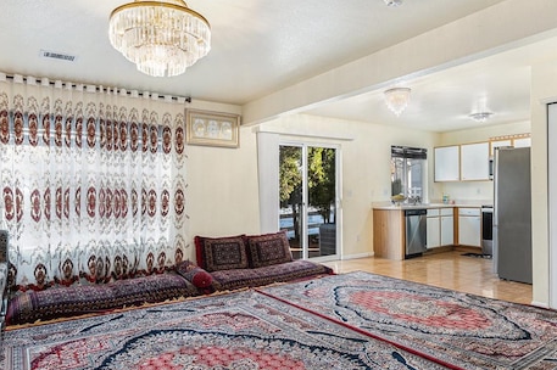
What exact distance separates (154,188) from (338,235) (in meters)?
3.39

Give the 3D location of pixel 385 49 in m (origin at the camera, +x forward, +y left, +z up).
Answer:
(3.49, -0.94, 1.20)

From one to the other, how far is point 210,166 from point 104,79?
1.76m

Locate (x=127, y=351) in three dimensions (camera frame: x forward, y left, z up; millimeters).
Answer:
(2749, 1090, -1195)

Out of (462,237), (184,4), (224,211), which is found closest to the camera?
(184,4)

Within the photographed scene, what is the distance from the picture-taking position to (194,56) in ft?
7.91

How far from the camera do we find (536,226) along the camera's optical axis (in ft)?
13.8

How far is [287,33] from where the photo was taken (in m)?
3.11

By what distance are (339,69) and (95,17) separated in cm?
233

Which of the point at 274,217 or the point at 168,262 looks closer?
the point at 168,262

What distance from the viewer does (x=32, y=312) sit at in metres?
3.37

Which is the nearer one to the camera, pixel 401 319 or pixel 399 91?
pixel 401 319

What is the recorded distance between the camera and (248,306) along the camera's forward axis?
3.89 meters

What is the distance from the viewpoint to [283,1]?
2.59 metres

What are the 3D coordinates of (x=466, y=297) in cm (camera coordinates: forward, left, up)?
(429, -197, -119)

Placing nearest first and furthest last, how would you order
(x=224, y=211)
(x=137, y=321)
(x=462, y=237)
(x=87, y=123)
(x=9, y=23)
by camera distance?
1. (x=9, y=23)
2. (x=137, y=321)
3. (x=87, y=123)
4. (x=224, y=211)
5. (x=462, y=237)

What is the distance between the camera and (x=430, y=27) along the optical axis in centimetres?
306

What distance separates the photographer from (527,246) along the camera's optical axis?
5.17m

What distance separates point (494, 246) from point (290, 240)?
9.36 feet

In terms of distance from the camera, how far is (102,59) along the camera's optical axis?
3.58 meters

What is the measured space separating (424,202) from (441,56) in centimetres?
580

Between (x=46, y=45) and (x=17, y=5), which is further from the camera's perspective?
(x=46, y=45)

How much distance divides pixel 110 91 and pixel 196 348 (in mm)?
3186
